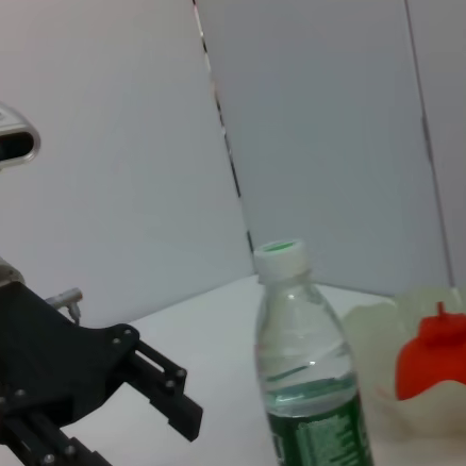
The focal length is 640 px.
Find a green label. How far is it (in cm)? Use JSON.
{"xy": [318, 448], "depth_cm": 38.4}
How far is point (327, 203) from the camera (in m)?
0.846
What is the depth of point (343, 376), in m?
0.385
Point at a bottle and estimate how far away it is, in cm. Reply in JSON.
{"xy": [304, 363], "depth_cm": 37.9}
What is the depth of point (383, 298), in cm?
80.0
